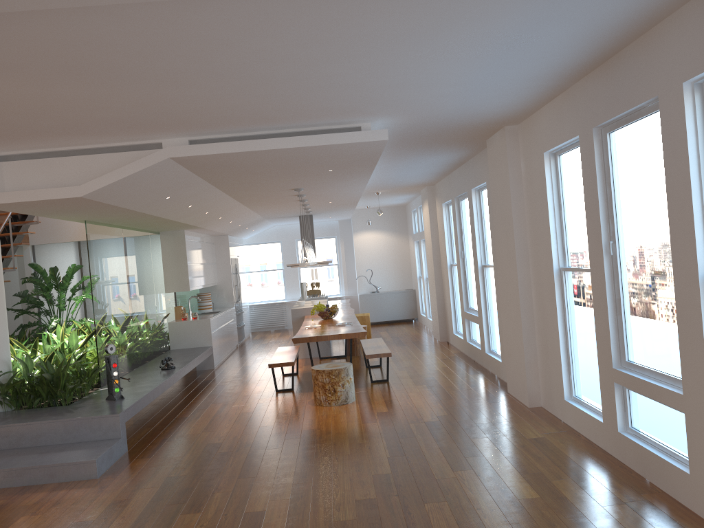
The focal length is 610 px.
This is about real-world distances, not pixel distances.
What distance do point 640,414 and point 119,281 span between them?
242 inches

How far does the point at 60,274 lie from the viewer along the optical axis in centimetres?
1036

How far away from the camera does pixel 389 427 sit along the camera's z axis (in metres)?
5.60

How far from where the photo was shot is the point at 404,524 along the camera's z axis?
3567mm

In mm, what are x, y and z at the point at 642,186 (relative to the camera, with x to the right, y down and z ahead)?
(1808, -481, 3794)

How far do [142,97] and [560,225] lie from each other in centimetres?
347

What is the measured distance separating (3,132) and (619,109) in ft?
13.9

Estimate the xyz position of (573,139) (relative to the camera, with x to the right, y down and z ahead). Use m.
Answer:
(1.68, -0.95, 4.63)

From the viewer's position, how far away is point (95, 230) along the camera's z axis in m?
7.10

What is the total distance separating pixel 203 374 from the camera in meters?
9.38

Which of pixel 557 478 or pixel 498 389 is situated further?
pixel 498 389

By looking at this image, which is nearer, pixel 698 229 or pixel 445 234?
pixel 698 229

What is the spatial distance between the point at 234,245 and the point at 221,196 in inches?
209

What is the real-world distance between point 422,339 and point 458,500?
7.27m

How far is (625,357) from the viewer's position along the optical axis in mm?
4187

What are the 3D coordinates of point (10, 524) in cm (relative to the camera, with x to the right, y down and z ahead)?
(-229, 175, 409)

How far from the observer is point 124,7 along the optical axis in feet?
8.36

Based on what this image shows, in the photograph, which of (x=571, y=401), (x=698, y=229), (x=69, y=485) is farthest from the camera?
(x=571, y=401)

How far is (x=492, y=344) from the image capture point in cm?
781

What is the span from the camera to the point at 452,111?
16.4 feet

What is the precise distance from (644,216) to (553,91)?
1.35 meters

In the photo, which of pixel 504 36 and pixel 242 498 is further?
pixel 242 498

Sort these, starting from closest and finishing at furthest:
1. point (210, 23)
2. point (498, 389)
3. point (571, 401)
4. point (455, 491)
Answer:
point (210, 23), point (455, 491), point (571, 401), point (498, 389)
